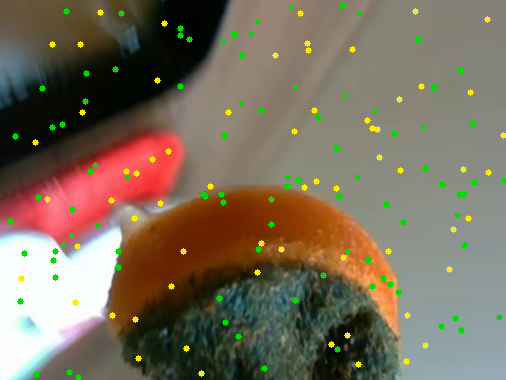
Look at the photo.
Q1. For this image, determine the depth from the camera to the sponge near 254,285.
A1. ~70 millimeters

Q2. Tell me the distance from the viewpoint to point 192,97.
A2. ~351 millimeters

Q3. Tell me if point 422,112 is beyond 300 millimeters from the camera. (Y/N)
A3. Y

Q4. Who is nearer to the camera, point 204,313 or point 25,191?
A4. Point 204,313

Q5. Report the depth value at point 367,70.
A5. ~505 millimeters

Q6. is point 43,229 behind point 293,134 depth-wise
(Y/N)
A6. N

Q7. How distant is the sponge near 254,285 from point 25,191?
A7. ~254 millimeters

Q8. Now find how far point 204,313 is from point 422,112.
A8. ~459 millimeters

